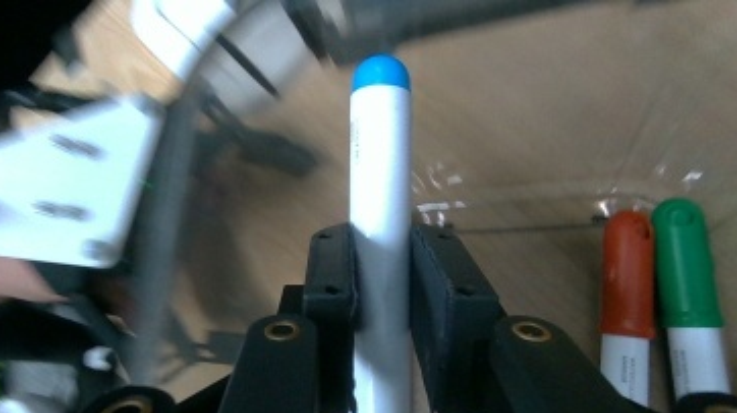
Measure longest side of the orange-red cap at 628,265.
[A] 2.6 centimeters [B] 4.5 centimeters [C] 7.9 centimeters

B

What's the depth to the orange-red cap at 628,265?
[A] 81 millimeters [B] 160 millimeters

B

